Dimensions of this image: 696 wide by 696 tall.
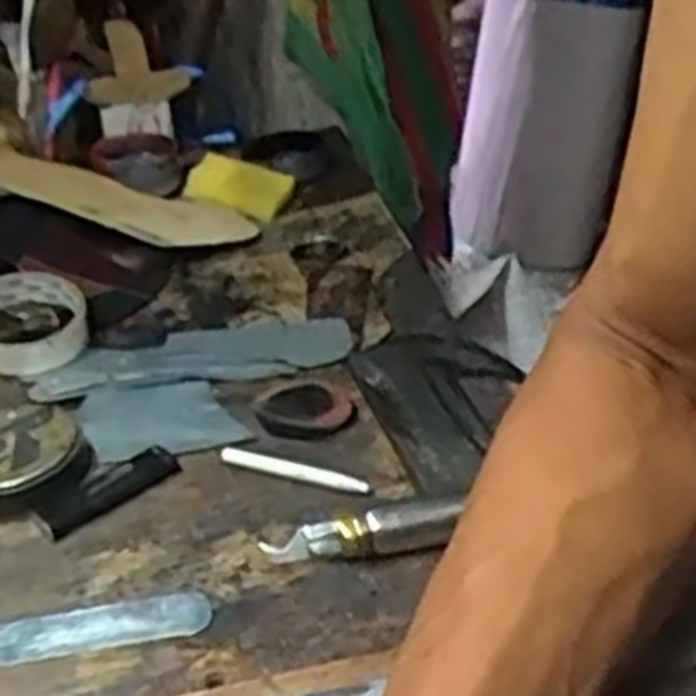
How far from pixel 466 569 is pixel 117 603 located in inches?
8.72

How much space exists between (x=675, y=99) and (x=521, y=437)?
123 mm

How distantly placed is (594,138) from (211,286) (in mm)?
1346

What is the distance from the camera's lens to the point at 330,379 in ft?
2.150

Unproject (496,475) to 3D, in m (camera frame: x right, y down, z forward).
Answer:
(0.050, 0.043, 0.372)

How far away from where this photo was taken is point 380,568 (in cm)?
51.0

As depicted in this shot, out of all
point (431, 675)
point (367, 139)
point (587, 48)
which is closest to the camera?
point (431, 675)

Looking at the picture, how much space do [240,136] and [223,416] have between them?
52.4cm

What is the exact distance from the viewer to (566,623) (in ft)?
1.108

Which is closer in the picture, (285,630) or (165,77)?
(285,630)

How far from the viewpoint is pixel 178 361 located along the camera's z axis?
28.65 inches

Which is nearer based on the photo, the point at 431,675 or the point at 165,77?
the point at 431,675

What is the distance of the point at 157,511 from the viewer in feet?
1.859

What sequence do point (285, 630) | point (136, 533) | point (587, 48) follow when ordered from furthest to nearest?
point (587, 48) > point (136, 533) > point (285, 630)

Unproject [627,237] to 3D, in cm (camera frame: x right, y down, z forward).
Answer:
(8.6, -3.4, 34.4)

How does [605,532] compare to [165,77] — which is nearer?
[605,532]

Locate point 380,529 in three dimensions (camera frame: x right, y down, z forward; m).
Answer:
(0.015, 0.085, 0.513)

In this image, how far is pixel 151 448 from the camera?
0.597 metres

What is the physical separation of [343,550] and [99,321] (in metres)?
0.344

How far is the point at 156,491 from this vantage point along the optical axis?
0.578 m

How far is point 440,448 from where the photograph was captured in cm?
56.8

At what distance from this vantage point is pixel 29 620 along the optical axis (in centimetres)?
50.1

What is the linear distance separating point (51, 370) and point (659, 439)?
1.536 ft
